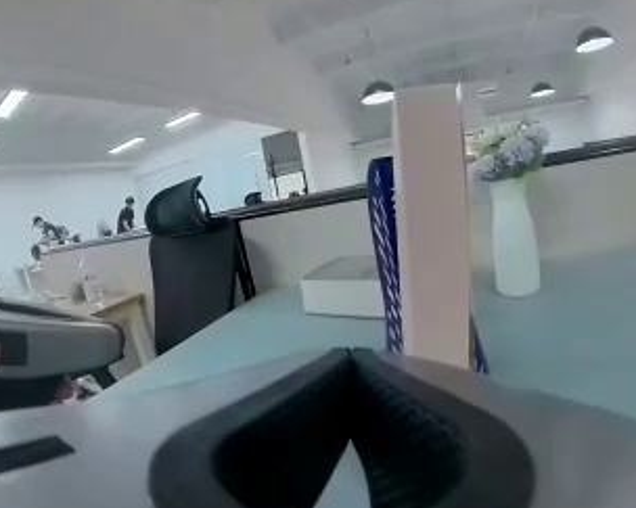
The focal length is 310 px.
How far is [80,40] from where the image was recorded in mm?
1914

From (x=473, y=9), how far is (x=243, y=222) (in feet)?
14.737

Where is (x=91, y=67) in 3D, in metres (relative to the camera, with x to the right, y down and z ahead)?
(-1.942, -1.440, 2.080)

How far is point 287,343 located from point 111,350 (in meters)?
0.448

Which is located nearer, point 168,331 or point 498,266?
point 498,266

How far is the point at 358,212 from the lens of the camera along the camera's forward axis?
83.9cm

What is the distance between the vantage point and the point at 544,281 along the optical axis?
1.879ft

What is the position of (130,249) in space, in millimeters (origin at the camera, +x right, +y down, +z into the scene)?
(-802, 2, 1287)

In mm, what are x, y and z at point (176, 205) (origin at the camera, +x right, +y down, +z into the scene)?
(-435, -137, 937)

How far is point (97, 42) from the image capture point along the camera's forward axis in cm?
203.9

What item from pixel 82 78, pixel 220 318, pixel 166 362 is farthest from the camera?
pixel 82 78

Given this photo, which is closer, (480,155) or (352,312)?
(480,155)

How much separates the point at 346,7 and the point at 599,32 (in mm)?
3324

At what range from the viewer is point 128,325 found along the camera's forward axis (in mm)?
1306

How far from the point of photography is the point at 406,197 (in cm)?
17.4

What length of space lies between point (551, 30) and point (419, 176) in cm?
572.1

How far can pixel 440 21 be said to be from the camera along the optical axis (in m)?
3.495

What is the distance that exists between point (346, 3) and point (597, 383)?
4471mm

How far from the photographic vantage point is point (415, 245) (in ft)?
0.586

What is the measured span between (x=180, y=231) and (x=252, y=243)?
23.1 cm

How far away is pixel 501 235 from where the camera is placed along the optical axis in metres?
0.561

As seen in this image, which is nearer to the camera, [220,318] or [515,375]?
[515,375]

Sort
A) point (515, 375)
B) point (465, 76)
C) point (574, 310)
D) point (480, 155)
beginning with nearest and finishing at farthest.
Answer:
point (515, 375), point (574, 310), point (480, 155), point (465, 76)
